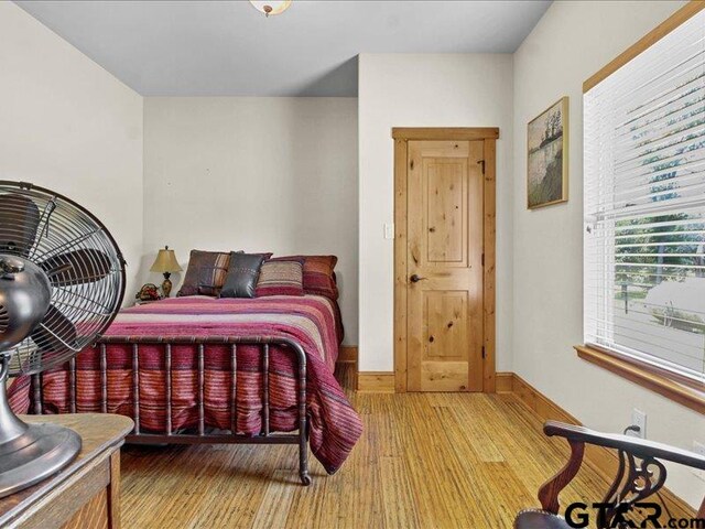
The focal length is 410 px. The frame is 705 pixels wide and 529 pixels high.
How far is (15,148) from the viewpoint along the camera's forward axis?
260 cm

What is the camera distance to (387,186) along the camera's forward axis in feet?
10.3

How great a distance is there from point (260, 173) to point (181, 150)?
31.9 inches

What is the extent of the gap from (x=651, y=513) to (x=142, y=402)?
2108 millimetres

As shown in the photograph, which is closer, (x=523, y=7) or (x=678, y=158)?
(x=678, y=158)

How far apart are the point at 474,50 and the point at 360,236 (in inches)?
63.4

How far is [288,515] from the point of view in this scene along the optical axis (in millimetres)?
1599

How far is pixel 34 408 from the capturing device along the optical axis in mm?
1767

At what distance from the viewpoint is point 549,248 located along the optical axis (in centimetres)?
253

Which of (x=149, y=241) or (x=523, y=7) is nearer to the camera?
(x=523, y=7)

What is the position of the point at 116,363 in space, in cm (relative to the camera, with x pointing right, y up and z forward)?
(-104, -43, 181)

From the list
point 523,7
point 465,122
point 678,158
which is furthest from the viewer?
point 465,122

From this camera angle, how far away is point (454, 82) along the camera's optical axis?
3.13 m

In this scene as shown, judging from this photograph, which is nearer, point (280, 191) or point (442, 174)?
point (442, 174)

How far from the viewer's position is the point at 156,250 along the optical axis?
402 centimetres

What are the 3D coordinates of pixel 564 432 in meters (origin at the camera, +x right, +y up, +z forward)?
(0.50, -0.40, 0.98)

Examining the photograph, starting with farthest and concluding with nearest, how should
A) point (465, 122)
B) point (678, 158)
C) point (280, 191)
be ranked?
point (280, 191)
point (465, 122)
point (678, 158)

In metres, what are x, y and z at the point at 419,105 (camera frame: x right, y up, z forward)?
(0.50, 1.20, 3.13)

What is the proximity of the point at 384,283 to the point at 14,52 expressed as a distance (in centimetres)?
283

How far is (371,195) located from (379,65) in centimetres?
99

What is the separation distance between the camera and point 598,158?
2.03 metres

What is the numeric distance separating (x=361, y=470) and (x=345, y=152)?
9.36 ft

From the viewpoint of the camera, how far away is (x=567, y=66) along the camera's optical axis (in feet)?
7.57
